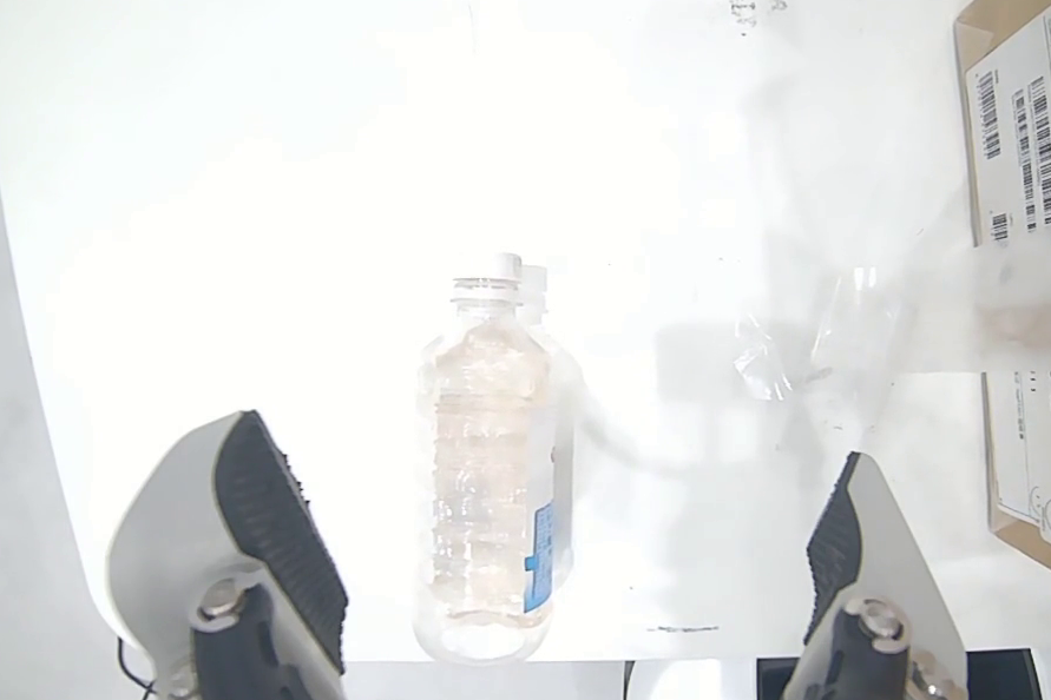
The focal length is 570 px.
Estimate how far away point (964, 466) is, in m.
0.27
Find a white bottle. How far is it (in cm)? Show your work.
Pixel: (486, 380)
Edge pixels: (483, 662), (489, 259)
Size in pixels = √((489 - 483)² + (662 - 259)²) = 403 px
True size ≈ 18.1 cm
Distance = focal length · true size / size in pixels = 570 · 18.1 / 403 = 25.6 cm
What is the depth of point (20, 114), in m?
0.29
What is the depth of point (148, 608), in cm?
8.6
